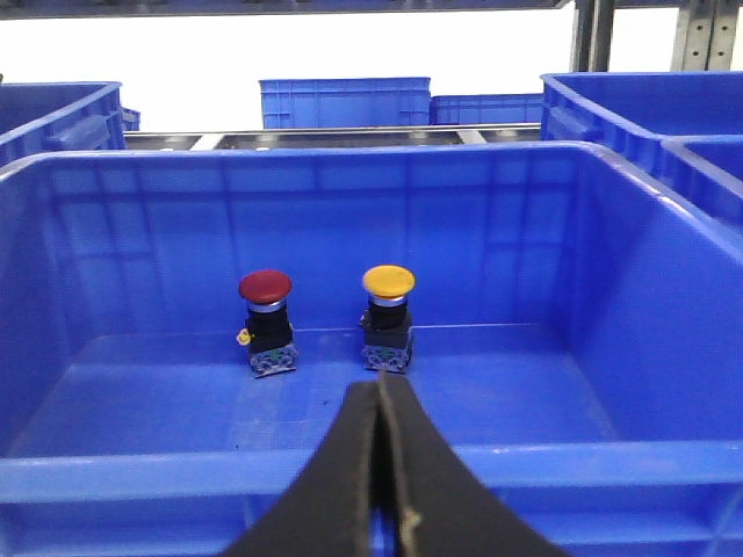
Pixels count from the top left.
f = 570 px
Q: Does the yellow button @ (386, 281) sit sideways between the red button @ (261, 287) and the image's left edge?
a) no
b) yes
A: a
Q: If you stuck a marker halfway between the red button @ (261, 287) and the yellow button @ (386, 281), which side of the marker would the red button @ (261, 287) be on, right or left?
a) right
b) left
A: b
